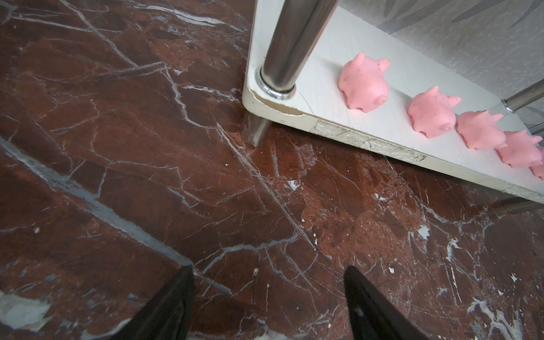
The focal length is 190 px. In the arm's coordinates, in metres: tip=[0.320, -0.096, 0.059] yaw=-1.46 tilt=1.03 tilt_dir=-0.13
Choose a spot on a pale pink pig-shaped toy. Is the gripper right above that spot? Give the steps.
Pale pink pig-shaped toy: at (363, 85)
Where the gripper would land: (242, 281)
Error right in the image ≈ 0.063 m
Error up in the image ≈ 0.119 m
Image right, in the arm's axes = (cos(yaw), sin(yaw)) = (cos(-1.46), sin(-1.46)) = (0.111, -0.994)
Image up, in the arm's axes = (-sin(yaw), cos(yaw)) = (0.994, 0.111)
Move = error right × image right + error up × image up = 0.063 × (0.111, -0.994) + 0.119 × (0.994, 0.111) = (0.125, -0.049) m
New position = tip + move = (0.320, -0.096) + (0.125, -0.049) = (0.445, -0.145) m
Distance to move = √(0.125² + (-0.049)²) = 0.134 m
Lined up (within 0.02 m)? 0.134 ≥ 0.02, so no
